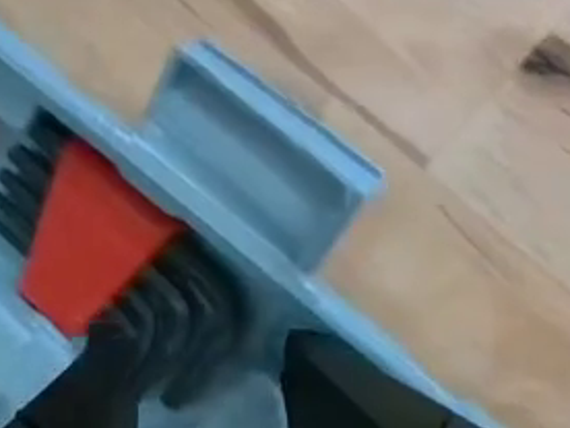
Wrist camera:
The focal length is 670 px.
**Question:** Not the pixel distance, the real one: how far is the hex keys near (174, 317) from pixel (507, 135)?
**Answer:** 6.7 centimetres

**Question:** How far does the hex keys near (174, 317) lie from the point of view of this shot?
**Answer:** 12.5 centimetres

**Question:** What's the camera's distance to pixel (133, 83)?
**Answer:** 14.5 centimetres

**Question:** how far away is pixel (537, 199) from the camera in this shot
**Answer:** 12.5 centimetres

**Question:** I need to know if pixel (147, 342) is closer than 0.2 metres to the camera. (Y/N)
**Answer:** Y

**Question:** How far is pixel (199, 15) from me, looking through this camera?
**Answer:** 14.1 centimetres

